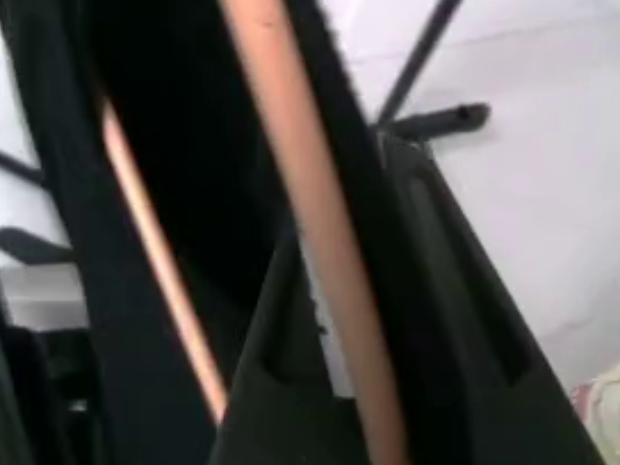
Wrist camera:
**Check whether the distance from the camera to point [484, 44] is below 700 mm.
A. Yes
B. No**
B.

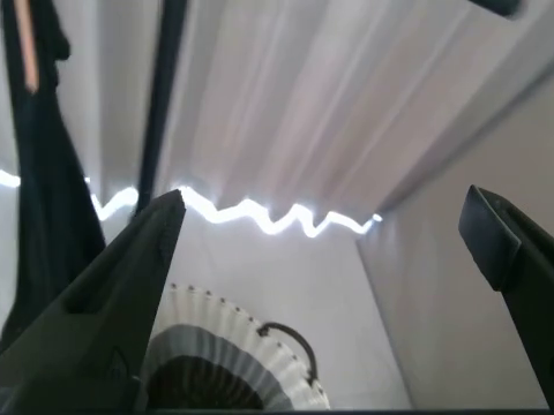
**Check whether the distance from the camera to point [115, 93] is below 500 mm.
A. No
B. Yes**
A.

